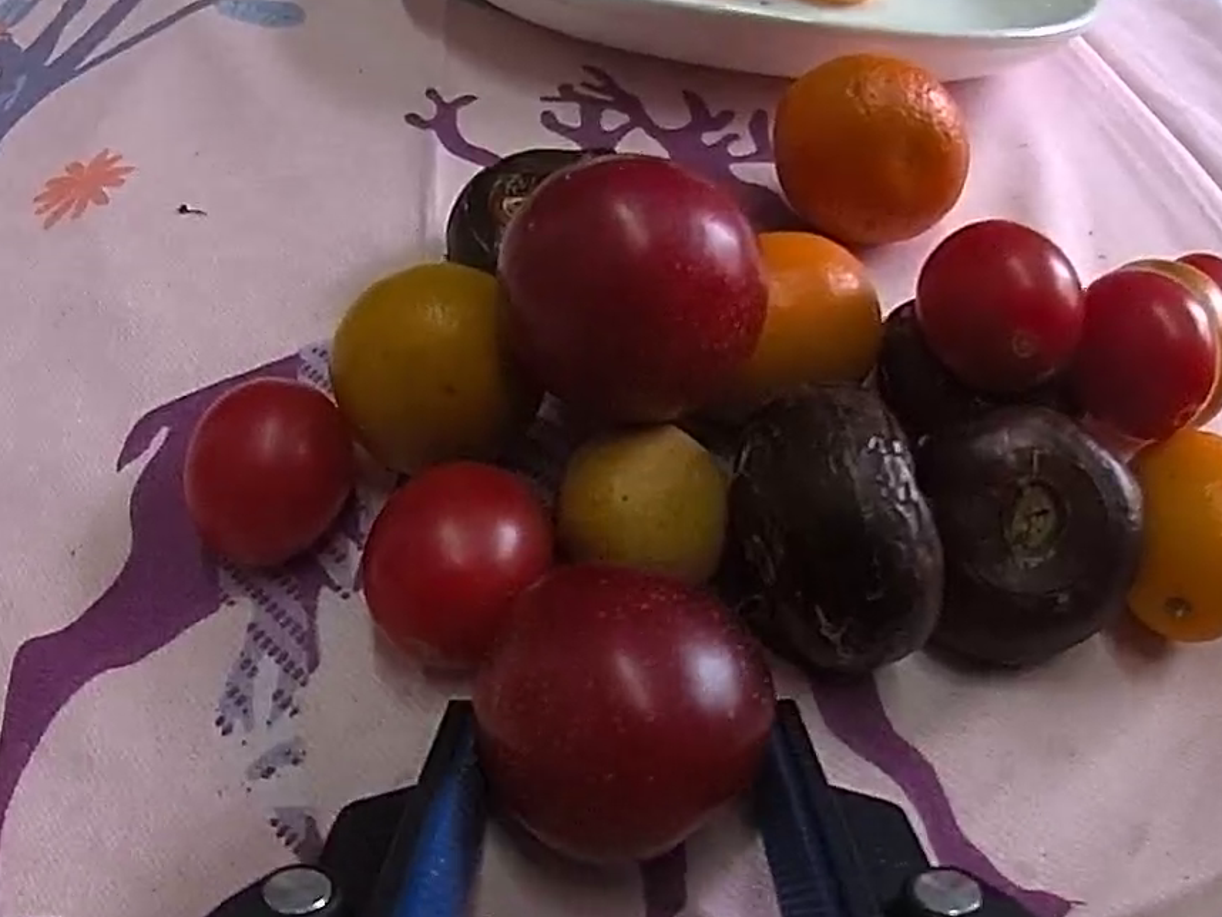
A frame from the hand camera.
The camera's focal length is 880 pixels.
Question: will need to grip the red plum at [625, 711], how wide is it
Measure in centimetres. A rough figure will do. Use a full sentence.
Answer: For the red plum at [625, 711], the width is 4 centimetres.

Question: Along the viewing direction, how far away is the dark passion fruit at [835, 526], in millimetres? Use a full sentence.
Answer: In this image, the depth of the dark passion fruit at [835, 526] is roughly 113 millimetres.

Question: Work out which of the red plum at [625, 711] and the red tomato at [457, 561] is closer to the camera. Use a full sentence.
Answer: Of the red plum at [625, 711] and the red tomato at [457, 561], nearest the camera position is the red plum.

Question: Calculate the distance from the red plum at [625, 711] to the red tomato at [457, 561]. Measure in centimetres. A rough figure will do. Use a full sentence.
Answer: The red tomato at [457, 561] lies at a distance from the red plum at [625, 711] of about 3 centimetres.

